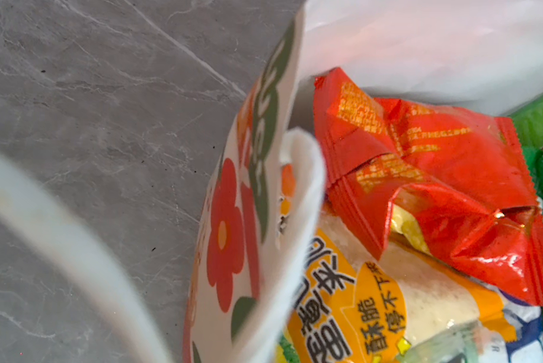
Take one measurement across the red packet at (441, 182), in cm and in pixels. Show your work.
True size ≈ 5.5 cm
Edge pixels: (421, 251), (464, 109)
Size in pixels = √((464 - 421)² + (251 - 109)²) = 148 px
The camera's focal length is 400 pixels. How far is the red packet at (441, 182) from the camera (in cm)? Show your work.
Depth = focal length · true size / size in pixels = 400 · 5.5 / 148 = 14.9 cm
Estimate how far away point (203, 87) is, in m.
0.395
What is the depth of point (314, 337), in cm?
12.2
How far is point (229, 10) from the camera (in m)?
0.422
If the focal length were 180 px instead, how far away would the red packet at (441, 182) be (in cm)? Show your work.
Depth = focal length · true size / size in pixels = 180 · 5.5 / 148 = 6.7 cm
